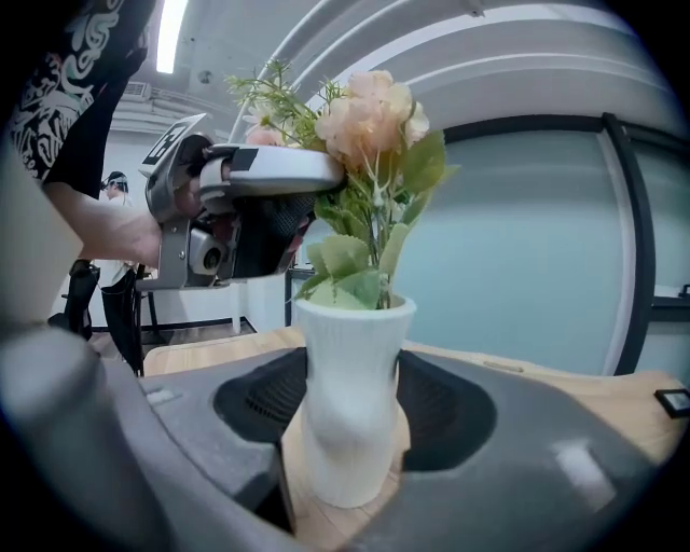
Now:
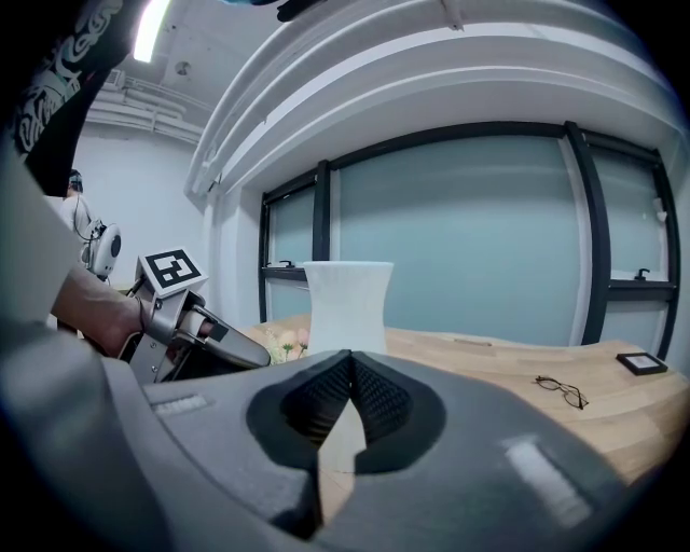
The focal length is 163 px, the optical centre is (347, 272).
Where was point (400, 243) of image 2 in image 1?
[430, 248]
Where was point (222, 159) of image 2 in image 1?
hidden
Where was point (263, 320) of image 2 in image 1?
[287, 322]
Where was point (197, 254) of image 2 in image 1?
hidden
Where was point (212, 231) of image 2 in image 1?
hidden
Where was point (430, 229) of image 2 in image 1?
[463, 234]
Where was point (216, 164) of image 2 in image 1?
hidden
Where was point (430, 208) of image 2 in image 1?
[463, 211]
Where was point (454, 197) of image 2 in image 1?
[489, 199]
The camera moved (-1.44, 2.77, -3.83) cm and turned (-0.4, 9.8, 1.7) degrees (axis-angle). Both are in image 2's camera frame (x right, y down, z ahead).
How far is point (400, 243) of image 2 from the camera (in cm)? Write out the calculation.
In image 1: (430, 248)
Lens distortion: small
With the camera's turn undone = (430, 248) rotated by (0.4, -9.8, -1.7) degrees = (397, 247)
Shift in y = 247 − 243 = 4 px, too small to triangulate
Estimated depth ≈ 92.5 cm
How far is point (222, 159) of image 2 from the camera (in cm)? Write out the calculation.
In image 1: hidden, so can't triangulate
Estimated depth ≈ 112.4 cm
